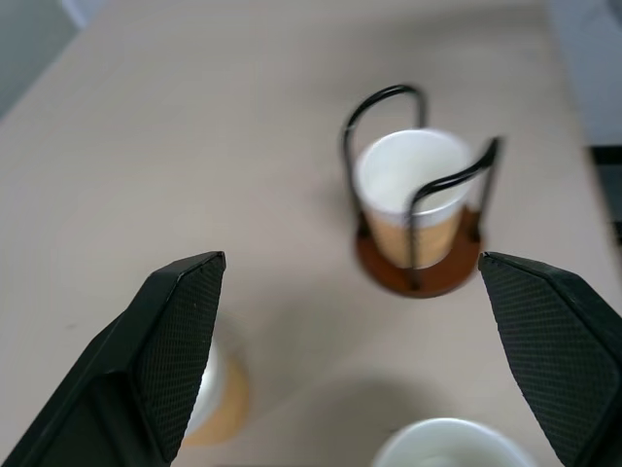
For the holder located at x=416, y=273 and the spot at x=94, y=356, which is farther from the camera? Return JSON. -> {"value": "holder located at x=416, y=273"}
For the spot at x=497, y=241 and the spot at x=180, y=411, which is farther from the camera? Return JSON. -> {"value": "spot at x=497, y=241"}
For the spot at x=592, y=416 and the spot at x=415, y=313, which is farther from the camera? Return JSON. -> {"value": "spot at x=415, y=313"}
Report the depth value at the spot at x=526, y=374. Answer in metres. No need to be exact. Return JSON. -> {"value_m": 0.08}
